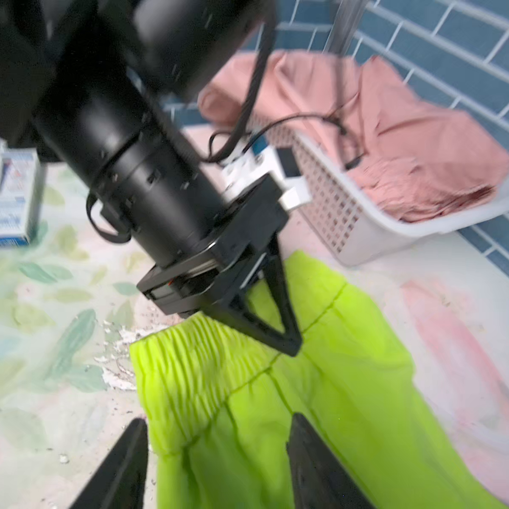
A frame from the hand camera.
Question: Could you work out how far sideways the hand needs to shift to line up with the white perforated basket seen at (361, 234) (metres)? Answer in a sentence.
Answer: Lining my fingers up with the white perforated basket seen at (361, 234) takes a sideways move of 0.169 m to the right.

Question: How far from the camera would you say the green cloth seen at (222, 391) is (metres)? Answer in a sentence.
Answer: The camera depth at the green cloth seen at (222, 391) is 0.160 m.

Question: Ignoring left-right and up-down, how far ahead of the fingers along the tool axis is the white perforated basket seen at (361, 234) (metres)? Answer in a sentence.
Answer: The remaining forward travel before the fingers are even with the white perforated basket seen at (361, 234) is 0.238 m.

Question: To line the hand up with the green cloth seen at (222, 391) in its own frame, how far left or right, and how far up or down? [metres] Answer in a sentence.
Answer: The in-plane displacement from the gripper axis to the green cloth seen at (222, 391) amounts to 0.007 m to the right and 0.044 m down.

